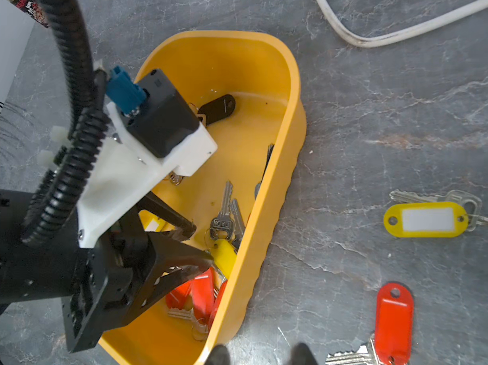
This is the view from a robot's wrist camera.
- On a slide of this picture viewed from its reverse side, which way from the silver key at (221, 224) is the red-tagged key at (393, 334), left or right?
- left
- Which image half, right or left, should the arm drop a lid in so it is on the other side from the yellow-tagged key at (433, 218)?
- left
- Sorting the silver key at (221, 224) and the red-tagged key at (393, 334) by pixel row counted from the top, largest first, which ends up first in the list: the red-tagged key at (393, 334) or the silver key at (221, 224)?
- the red-tagged key
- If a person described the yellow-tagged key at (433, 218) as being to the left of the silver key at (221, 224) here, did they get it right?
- no
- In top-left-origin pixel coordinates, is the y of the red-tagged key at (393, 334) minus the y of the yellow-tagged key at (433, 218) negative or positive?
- positive
